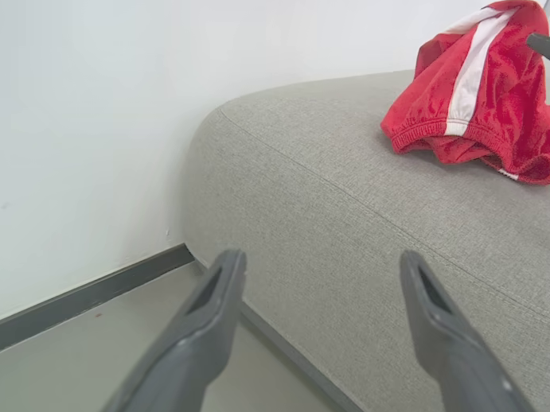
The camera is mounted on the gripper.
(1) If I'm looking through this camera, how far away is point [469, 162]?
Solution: 0.424m
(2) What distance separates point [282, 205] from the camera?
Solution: 0.430m
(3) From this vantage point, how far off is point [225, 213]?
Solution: 0.497m
